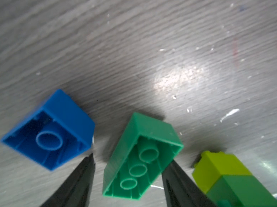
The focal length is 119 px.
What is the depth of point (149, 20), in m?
0.061
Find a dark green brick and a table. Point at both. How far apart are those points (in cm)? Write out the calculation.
Dark green brick: at (140, 160), depth ≈ 7.7 cm
Table: at (118, 49), depth ≈ 6.6 cm
Offset across the image ≈ 6.4 cm
Depth offset = 7.7 - 6.6 = 1.1 cm
Straight-line distance = sqrt(offset across the image^2 + depth offset^2) = sqrt(6.4^2 + 1.1^2) = 6.5 cm
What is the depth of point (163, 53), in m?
0.069
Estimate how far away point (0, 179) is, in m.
0.102
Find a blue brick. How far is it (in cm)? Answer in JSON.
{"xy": [51, 130], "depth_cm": 6.0}
